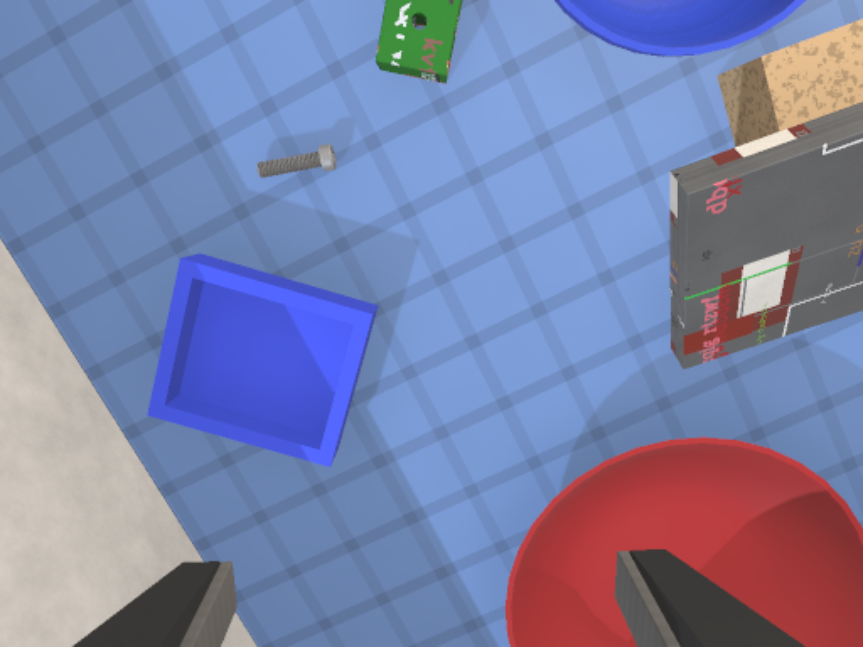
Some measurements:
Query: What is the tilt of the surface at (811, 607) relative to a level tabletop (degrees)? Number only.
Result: 37
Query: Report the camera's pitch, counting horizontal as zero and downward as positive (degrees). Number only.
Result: 78
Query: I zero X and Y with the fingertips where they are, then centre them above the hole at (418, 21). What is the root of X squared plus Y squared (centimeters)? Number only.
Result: 14.1
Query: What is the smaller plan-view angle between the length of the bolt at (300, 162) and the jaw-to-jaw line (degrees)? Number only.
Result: 9
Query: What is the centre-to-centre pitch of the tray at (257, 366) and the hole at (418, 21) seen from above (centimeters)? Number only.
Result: 17.7
